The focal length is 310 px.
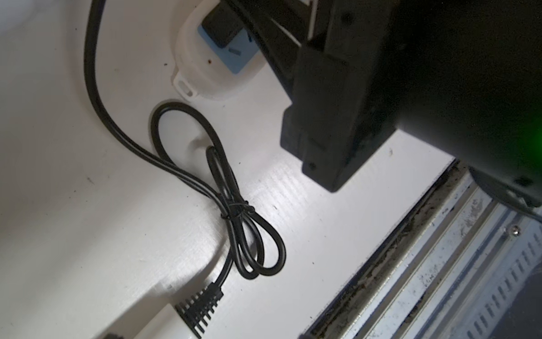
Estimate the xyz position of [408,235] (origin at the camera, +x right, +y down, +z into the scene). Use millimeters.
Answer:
(114, 54, 292)

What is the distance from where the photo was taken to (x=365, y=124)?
10.3cm

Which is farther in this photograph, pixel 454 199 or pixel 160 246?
pixel 454 199

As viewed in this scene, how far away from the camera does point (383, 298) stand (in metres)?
0.275

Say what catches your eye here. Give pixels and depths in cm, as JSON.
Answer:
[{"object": "black plug", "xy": [223, 23], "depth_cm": 17.5}]

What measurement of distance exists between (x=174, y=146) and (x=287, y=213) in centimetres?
9.6

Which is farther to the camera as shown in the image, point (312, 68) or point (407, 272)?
point (407, 272)

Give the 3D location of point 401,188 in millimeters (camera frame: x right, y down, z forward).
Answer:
(106, 16, 285)

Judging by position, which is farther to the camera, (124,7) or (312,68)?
(124,7)

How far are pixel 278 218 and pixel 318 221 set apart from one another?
3.5 centimetres

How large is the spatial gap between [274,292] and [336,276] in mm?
54

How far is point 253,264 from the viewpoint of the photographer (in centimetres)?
20.7

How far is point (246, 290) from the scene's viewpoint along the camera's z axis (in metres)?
0.217

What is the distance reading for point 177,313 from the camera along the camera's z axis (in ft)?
0.602

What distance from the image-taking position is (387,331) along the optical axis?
275 mm

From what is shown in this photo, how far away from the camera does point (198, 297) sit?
190mm

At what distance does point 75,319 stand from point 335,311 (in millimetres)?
192

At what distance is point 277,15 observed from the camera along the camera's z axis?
14.4cm
